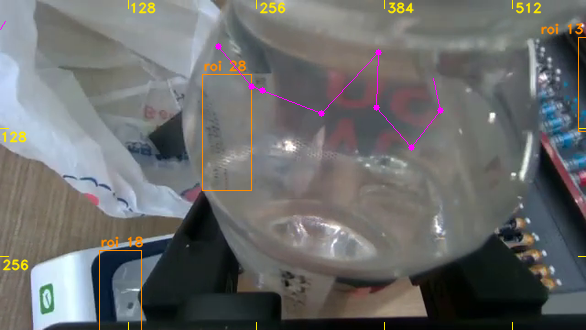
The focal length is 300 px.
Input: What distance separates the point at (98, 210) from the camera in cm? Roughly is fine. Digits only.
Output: 27
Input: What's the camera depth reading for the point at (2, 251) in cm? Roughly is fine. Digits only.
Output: 21
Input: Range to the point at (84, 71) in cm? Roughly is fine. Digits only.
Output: 31
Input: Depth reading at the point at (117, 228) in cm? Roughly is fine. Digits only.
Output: 28
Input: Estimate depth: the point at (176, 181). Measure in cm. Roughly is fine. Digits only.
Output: 34
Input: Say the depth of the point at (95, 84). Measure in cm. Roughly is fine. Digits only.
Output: 32
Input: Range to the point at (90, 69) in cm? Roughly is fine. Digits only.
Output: 32
